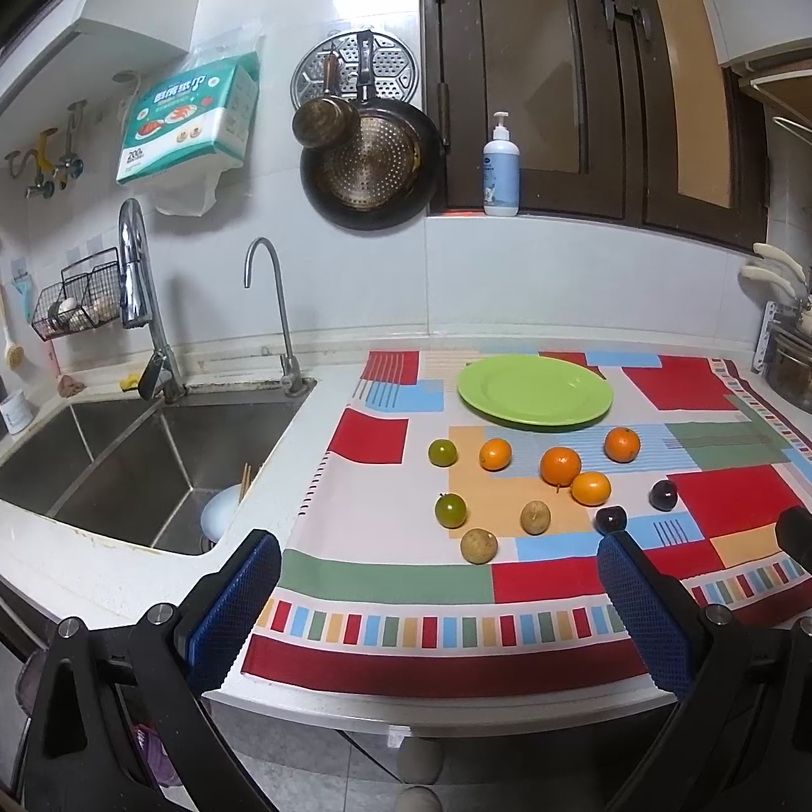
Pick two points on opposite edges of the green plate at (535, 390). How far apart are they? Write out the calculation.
Physical size ≈ 22.0 cm
Edges: (457, 379), (612, 401)
Size in pixels = sqrt((612 - 457)^2 + (401 - 379)^2) = 157 px
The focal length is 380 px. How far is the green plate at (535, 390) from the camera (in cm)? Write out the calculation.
Distance from the camera = focal length * physical size / size in pixels = 380 * 22.0 / 157 = 53.2 cm
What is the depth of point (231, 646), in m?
0.07
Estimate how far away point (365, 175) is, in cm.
48.1
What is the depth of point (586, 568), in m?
0.28
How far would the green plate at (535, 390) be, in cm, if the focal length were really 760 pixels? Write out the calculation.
Distance from the camera = focal length * physical size / size in pixels = 760 * 22.0 / 157 = 106.5 cm
